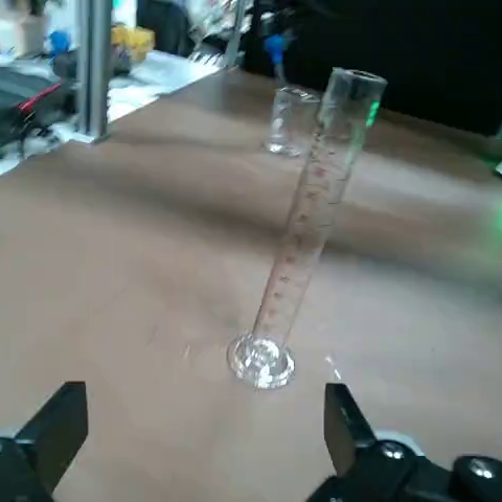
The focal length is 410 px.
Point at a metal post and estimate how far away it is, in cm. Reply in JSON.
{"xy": [93, 64], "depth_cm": 64.1}
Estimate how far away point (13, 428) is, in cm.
26.5
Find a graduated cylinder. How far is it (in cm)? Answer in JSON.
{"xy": [304, 235], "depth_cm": 27.6}
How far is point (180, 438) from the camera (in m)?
0.283
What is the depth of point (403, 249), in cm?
60.5
